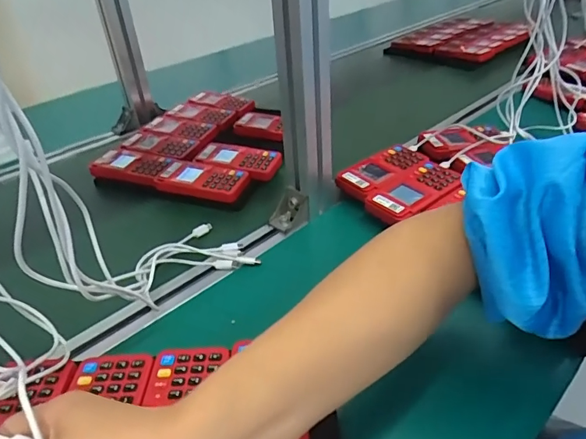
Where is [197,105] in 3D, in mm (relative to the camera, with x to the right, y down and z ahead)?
(-170, -203, 785)

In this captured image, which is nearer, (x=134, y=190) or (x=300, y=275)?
(x=300, y=275)

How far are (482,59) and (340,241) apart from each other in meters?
0.561

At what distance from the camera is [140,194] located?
24.69 inches

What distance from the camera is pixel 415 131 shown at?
1051 mm

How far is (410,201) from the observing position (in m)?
0.509

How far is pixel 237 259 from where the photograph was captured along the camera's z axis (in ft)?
1.589

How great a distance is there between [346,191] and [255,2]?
1.612 feet

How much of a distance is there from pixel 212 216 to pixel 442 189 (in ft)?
0.959

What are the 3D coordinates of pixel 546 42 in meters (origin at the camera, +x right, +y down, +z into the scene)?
(0.295, -0.206, 0.516)

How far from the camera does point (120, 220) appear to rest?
25.62 inches

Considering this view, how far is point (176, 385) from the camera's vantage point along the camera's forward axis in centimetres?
34.0

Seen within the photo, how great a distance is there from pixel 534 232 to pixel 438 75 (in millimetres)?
714

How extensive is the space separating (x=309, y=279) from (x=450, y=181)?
204 mm

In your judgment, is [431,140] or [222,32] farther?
[222,32]

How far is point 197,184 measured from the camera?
0.581 m

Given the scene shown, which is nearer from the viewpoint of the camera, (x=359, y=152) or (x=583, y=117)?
(x=583, y=117)

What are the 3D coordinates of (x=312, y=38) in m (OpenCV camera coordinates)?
(0.020, -0.183, 0.447)

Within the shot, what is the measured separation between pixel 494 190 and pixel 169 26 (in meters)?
1.109

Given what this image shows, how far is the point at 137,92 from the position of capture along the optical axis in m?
0.763

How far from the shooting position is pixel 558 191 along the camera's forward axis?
25.4 centimetres

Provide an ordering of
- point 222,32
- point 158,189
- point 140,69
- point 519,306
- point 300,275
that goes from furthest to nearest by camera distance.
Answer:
point 222,32 → point 140,69 → point 158,189 → point 300,275 → point 519,306

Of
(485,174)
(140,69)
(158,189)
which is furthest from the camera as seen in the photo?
(140,69)
